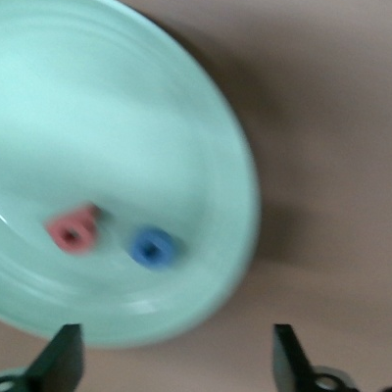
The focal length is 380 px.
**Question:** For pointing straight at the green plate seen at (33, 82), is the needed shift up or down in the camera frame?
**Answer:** That's a move up.

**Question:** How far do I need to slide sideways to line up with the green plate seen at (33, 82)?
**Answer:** For the green plate seen at (33, 82): 72 millimetres left.

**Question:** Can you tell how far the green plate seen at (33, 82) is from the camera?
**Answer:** Close to 186 millimetres.

